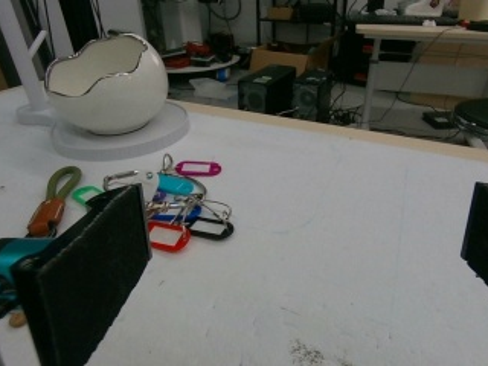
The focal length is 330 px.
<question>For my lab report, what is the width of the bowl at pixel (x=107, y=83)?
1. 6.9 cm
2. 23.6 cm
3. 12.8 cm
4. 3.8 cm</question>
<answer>3</answer>
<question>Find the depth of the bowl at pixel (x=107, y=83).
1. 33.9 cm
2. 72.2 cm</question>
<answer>1</answer>
